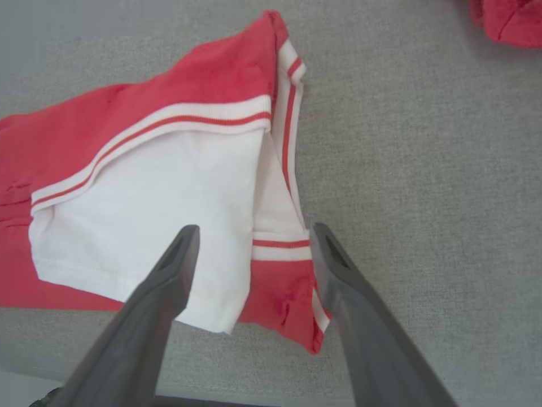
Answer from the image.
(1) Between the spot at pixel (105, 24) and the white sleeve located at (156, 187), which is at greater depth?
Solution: The spot at pixel (105, 24)
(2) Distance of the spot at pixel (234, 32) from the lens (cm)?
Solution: 18.7 centimetres
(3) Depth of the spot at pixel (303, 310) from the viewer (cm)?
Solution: 13.5 centimetres
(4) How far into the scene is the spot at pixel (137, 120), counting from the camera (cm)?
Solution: 15.3 centimetres
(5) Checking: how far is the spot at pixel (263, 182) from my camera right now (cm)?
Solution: 15.2 centimetres
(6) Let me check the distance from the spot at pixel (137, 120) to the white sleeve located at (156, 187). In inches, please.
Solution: 1.5 inches
